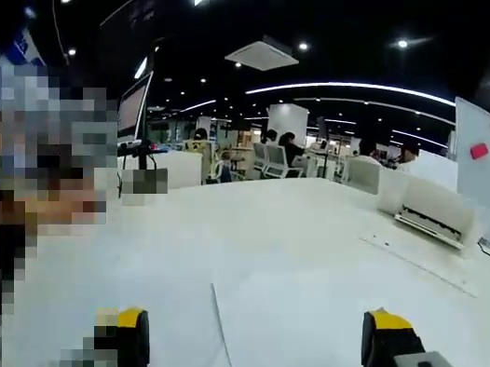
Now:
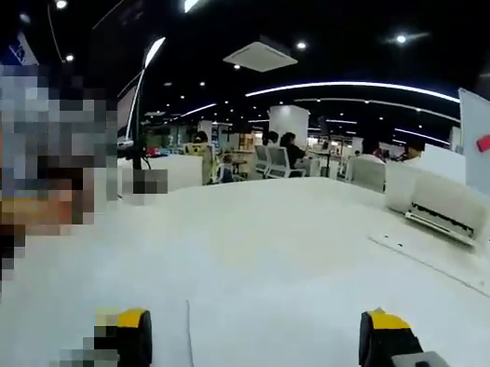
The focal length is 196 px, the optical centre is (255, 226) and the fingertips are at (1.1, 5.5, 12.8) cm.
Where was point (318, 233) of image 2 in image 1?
[314, 232]
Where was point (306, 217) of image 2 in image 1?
[304, 217]
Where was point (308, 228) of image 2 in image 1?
[305, 227]
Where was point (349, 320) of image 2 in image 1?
[345, 319]
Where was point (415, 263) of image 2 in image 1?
[403, 262]
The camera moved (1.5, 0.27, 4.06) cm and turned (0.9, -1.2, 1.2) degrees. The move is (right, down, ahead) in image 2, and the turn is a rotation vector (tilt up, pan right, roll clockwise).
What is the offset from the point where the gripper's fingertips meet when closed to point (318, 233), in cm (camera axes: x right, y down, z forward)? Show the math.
In image 1: (314, 232)
Lens distortion: small
Corrected for the turn = (314, 232) rotated by (-0.9, 1.2, -1.2) degrees = (319, 234)
Disparity in x = 319 − 318 = 1 px, too small to triangulate
Depth ≈ 29.5 cm
Right of the camera ≈ 9.7 cm
Down from the camera ≈ 1.1 cm
From the fingertips = (right, down, depth) − fingertips = (9.7, 1.1, 29.5) − (1.1, 5.5, 12.8) = (8.6, -4.4, 16.7) cm
Would closing now pinch that exact spot? no
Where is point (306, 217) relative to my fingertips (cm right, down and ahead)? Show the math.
In image 1: (304, 217)
Lens distortion: small
Corrected for the turn = (304, 217) rotated by (-0.9, 1.2, -1.2) degrees = (308, 219)
Disparity in x = 308 − 306 = 2 px, too small to triangulate
Depth ≈ 35.7 cm
Right of the camera ≈ 9.6 cm
Down from the camera ≈ -1.7 cm
From the fingertips = (right, down, depth) − fingertips = (9.6, -1.7, 35.7) − (1.1, 5.5, 12.8) = (8.5, -7.2, 22.9) cm
Would closing now pinch that exact spot? no
